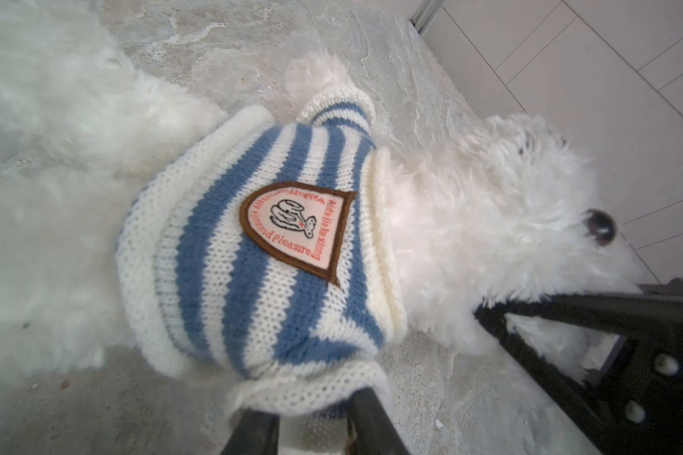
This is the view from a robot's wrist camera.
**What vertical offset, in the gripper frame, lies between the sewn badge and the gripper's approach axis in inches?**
Move 2.0in up.

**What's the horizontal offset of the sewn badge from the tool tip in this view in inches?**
0.2in left, roughly.

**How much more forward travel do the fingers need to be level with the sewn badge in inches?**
Around 0.9in forward.

